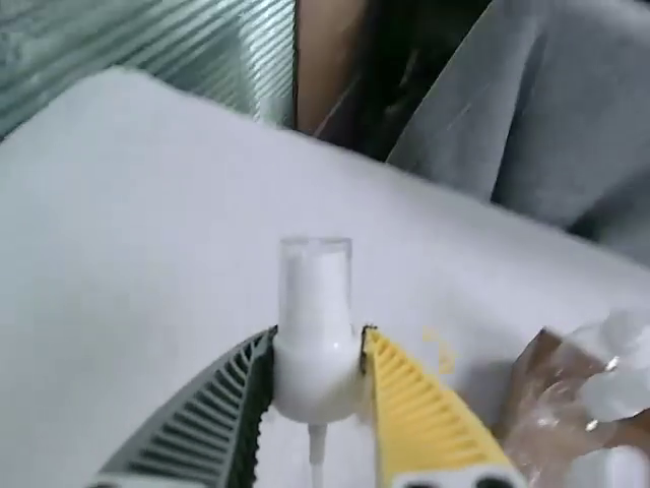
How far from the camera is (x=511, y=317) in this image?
14.00 inches

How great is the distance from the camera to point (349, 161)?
0.441 metres

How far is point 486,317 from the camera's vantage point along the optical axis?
0.354 metres

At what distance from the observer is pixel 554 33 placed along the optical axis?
398 millimetres

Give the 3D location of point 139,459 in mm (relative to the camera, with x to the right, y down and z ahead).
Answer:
(-32, 36, 79)

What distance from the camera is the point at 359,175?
1.412 feet

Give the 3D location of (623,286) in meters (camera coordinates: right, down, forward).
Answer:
(0.245, 0.033, 0.380)

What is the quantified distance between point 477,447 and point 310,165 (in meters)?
0.375

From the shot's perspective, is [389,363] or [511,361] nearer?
[389,363]

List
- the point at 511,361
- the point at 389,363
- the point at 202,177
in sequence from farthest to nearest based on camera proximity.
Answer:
the point at 202,177 → the point at 511,361 → the point at 389,363

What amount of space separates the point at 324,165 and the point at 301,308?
338 mm

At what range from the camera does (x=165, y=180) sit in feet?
1.382

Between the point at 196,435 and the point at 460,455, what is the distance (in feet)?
0.155

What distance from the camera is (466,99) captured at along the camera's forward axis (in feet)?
1.545

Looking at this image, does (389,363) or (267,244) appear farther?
(267,244)

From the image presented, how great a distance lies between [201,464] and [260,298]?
280mm

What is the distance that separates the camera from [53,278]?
36.2cm
